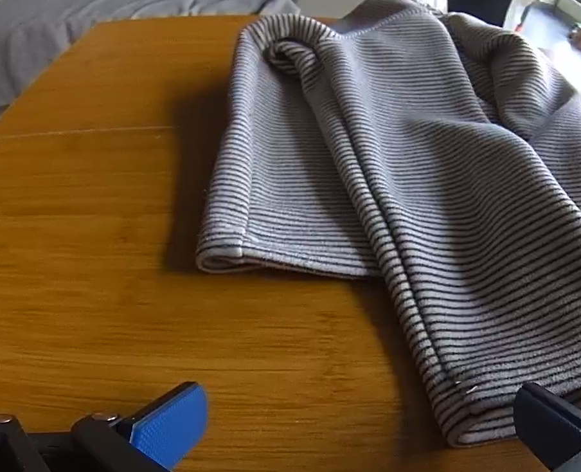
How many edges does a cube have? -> A cube has twelve edges.
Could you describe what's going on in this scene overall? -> A striped piece of clothing lies loosely on a wooden surface, with its folds running toward the camera. The tips of a gripper with blue pads reach in from the bottom corners. Some grey fabric is visible in the background at the top left.
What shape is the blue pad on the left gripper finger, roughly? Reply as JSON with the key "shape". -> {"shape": "rounded rectangle"}
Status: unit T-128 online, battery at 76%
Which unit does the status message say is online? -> T-128
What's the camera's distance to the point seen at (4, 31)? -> 34.1 in
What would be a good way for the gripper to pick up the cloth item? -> Pinch a folded edge gently and lift slowly so the soft fabric doesn't slip or get stretched.
